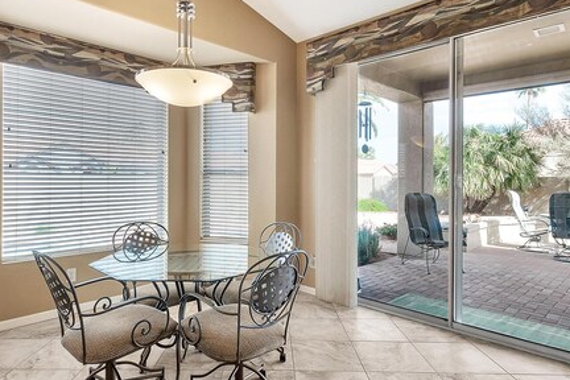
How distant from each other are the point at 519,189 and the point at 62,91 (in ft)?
13.6

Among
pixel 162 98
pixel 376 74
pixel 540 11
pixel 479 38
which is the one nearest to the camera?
pixel 162 98

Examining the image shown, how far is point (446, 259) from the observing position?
315 cm

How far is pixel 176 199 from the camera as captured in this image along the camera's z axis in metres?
4.08

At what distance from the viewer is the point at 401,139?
11.5 ft

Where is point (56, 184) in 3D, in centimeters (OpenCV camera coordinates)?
(-218, -6, 319)

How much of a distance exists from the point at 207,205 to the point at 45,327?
1954mm

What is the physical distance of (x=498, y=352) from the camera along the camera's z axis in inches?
108

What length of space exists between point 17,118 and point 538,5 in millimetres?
4174

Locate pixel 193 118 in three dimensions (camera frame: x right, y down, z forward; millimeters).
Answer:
(-1115, -871, 4103)

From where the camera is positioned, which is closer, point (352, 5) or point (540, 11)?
point (540, 11)

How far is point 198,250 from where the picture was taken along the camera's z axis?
2811mm

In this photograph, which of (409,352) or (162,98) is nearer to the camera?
(162,98)

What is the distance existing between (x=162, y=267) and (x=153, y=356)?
30.1 inches

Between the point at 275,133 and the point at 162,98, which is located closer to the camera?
the point at 162,98

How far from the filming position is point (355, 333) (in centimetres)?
302

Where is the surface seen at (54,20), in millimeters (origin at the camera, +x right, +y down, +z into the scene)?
(-1901, -1398, 2721)

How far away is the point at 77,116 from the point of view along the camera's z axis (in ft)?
10.9

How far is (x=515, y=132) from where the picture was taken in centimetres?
288

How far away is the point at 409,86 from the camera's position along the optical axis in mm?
3447

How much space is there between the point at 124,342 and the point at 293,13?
320 centimetres

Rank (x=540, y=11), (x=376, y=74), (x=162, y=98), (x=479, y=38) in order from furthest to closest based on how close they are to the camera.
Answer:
(x=376, y=74) > (x=479, y=38) > (x=540, y=11) > (x=162, y=98)

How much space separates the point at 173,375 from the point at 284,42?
3375 millimetres
